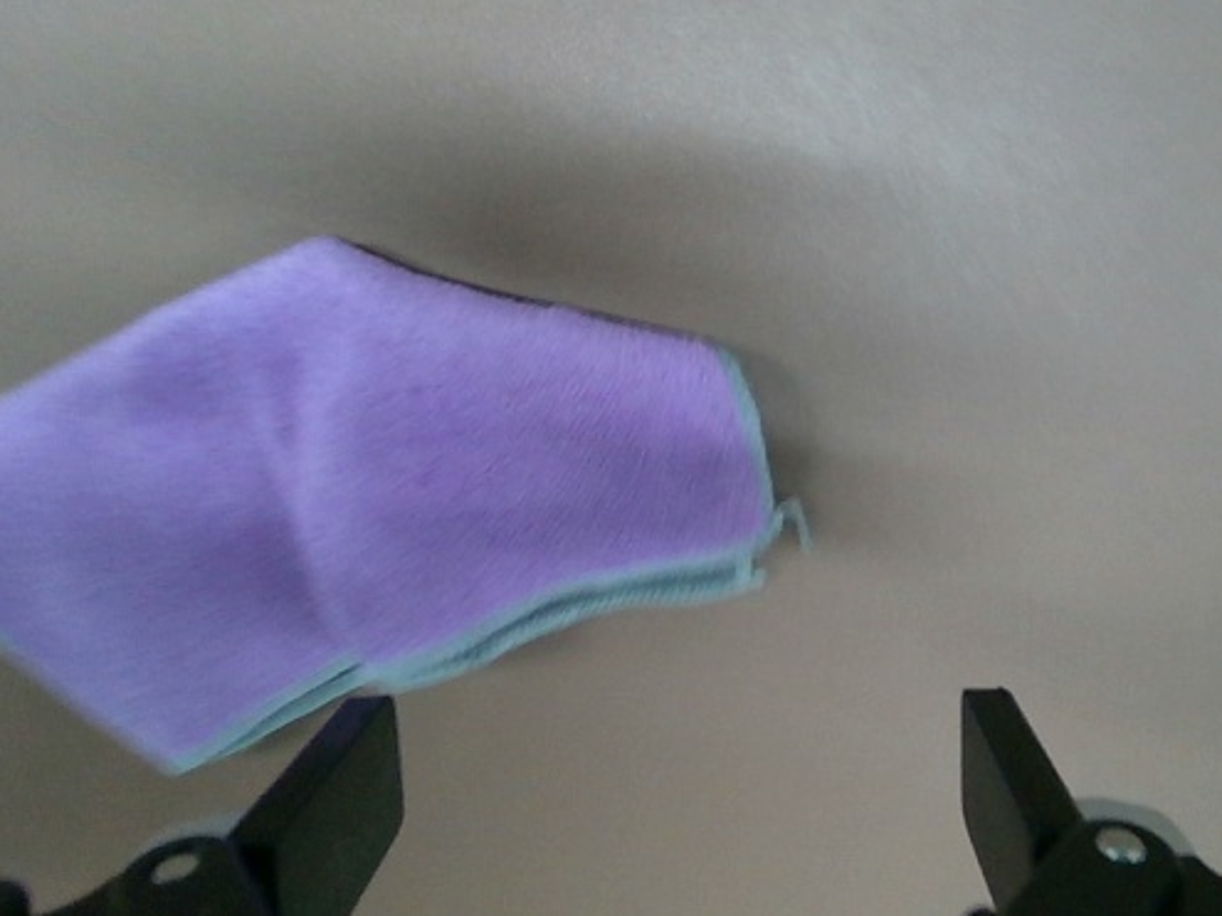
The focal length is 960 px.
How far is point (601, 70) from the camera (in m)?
0.248
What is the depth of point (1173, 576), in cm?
28.4
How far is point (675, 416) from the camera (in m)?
0.263
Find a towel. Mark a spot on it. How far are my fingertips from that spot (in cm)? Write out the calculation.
Where the fingertips would meet: at (683, 704), depth ≈ 16.4 cm
Towel: at (349, 470), depth ≈ 25.7 cm
Ahead = object depth - fingertip depth = 25.7 - 16.4 = 9.3 cm
Right of the fingertips ≈ -9.7 cm
Down from the fingertips ≈ -2.9 cm
Straight-line distance = √(ahead² + right² + down²) = √(9.3² + (-9.7)² + (-2.9)²) = 13.7 cm
